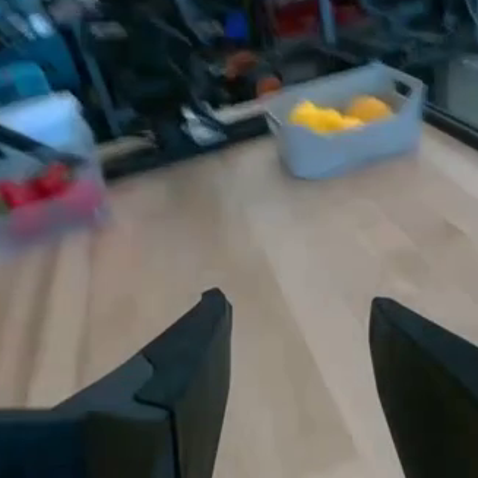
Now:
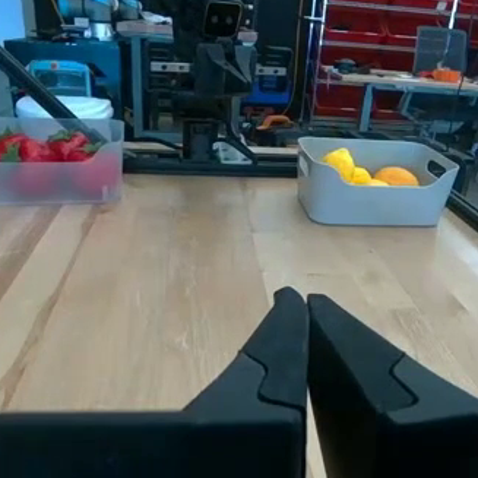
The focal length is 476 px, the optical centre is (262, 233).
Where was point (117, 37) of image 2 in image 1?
[56, 24]
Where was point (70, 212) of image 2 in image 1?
[72, 241]
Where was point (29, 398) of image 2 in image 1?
hidden
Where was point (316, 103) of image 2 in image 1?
[275, 22]
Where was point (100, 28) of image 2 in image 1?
[35, 20]
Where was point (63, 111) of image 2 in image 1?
[31, 145]
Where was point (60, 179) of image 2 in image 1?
[52, 214]
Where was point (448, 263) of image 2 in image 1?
[436, 185]
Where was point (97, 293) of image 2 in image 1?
[121, 318]
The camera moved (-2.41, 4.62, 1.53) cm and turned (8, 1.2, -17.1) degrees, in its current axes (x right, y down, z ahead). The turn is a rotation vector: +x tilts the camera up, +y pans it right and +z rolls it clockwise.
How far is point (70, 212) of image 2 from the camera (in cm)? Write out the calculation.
In image 1: (72, 241)
Lens distortion: small
With the camera's turn undone = (72, 241) rotated by (-8, -1.2, 17.1) degrees = (56, 249)
Parallax in y = 249 - 212 = 37 px
Pixels from centre = 249 - 233 = 16 px
Depth = (focal length * move down - pixels from centre * move ahead) / parallax = (476 * 4.62 - 16 * 1.53) / 37 = (2199.12 - 24.48) / 37 = 2174.64 / 37 = 58.8 cm
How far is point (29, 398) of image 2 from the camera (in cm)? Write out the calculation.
In image 1: hidden, so can't triangulate
Depth by eye: about 31.0 cm
